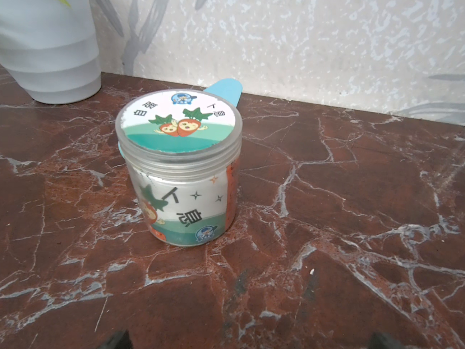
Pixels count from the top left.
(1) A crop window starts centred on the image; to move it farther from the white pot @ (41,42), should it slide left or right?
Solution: Right
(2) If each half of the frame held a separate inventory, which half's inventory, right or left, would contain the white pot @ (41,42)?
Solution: Left
